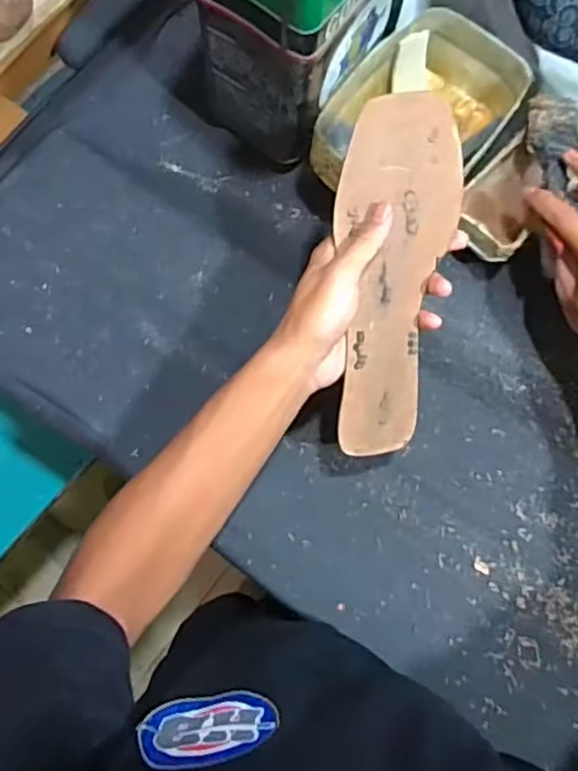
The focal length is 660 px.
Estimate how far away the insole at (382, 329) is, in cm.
45.1
